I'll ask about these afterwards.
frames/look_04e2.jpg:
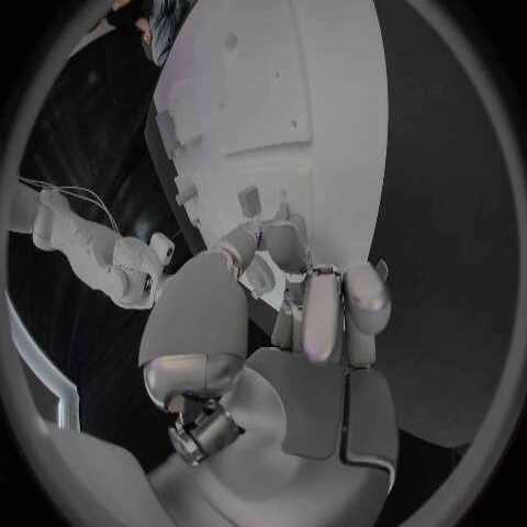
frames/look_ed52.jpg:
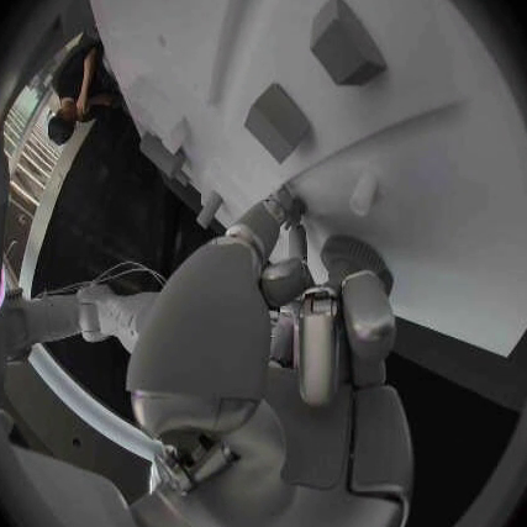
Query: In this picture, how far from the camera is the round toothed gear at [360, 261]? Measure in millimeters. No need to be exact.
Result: 109 mm
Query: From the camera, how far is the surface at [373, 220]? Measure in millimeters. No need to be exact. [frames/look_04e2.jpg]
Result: 92 mm
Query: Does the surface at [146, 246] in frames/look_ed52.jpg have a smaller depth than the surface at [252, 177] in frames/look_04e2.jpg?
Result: No
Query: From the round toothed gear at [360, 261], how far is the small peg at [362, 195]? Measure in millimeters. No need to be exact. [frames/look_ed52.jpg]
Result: 55 mm
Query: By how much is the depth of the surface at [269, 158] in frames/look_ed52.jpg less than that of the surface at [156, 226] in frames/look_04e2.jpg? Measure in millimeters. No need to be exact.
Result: 1028 mm
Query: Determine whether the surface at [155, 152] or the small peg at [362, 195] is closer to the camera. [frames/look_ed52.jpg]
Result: The small peg at [362, 195]
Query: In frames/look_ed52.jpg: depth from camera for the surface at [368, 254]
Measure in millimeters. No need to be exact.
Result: 106 mm
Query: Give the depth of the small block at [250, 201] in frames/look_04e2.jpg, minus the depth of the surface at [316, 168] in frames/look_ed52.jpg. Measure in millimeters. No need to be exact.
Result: 51 mm
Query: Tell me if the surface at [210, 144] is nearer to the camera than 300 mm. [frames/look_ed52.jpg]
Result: Yes
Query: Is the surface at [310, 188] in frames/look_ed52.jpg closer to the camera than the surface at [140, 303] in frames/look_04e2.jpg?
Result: Yes
